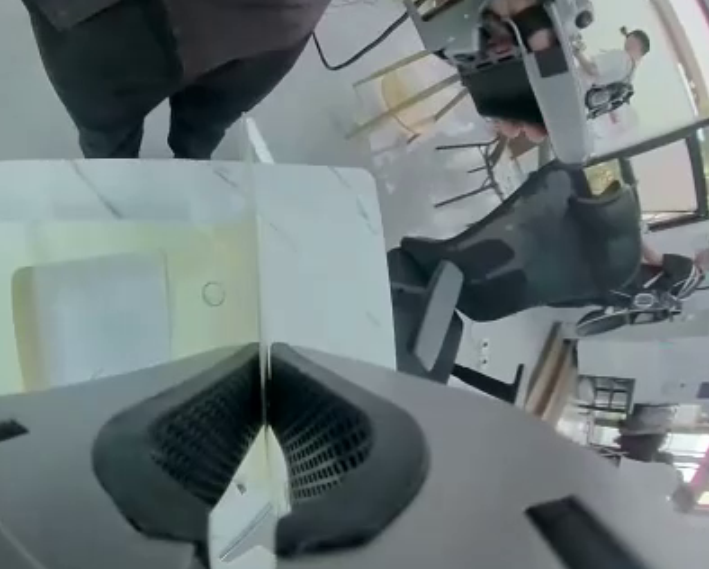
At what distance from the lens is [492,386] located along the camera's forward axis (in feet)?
3.075

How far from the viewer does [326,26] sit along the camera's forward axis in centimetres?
157.3

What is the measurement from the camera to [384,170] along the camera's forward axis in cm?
178.9

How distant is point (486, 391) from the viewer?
0.936 m

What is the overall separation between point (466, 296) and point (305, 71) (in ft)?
5.135

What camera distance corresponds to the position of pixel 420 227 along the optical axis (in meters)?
2.000

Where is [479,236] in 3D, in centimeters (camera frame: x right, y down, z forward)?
(38.0, -12.9, 82.8)

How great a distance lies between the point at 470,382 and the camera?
39.50 inches

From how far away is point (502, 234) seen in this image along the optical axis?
80.7cm

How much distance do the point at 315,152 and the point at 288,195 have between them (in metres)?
1.150

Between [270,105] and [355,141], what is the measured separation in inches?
24.45

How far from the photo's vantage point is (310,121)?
4.486ft

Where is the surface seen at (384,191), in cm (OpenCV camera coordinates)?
(21.3, -59.6, 176.4)

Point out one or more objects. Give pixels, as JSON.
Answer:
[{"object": "thin cover", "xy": [258, 234]}]
